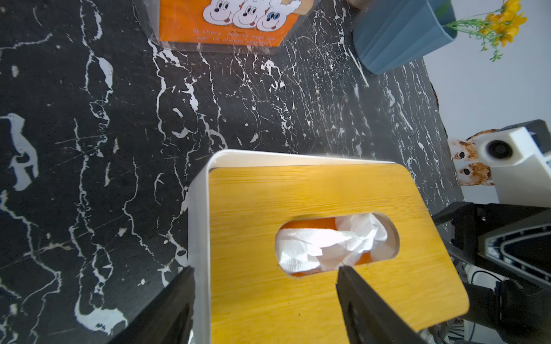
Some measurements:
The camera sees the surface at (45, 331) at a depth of 13 centimeters.
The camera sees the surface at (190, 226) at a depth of 17 centimeters.
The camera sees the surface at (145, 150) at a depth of 17 centimeters.
